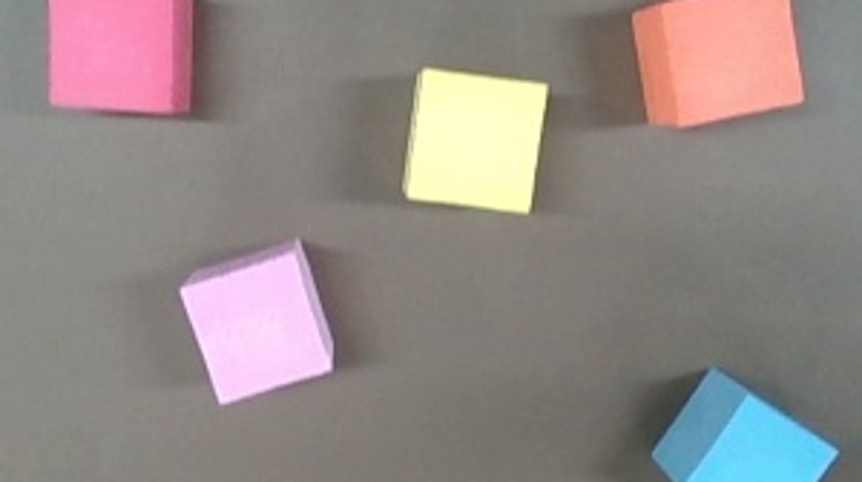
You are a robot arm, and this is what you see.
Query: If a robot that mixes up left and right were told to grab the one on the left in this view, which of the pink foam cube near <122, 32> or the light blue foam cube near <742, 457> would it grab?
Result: The light blue foam cube.
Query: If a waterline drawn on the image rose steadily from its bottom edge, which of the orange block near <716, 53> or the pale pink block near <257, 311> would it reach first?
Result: The pale pink block.
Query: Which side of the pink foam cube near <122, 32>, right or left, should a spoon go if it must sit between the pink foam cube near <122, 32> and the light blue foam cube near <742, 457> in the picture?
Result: Right.
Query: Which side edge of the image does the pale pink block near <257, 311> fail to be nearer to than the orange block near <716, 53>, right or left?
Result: Right.
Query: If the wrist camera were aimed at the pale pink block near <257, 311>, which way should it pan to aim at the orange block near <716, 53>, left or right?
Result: Right.
